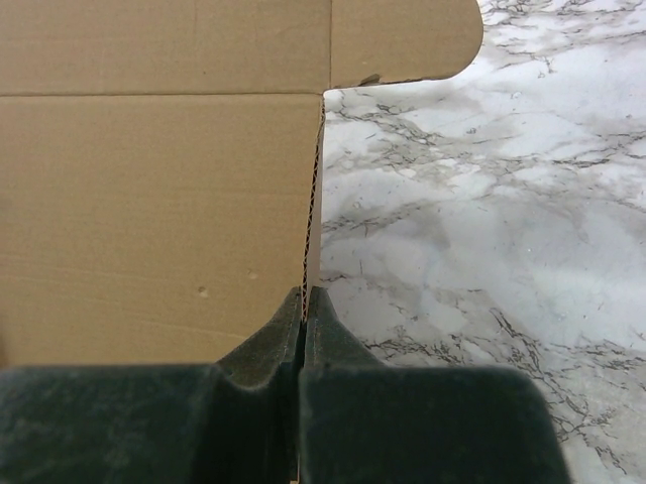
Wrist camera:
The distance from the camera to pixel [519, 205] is 10.2 inches.
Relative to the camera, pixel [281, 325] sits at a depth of 4.1 inches.
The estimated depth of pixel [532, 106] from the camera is 11.0 inches.
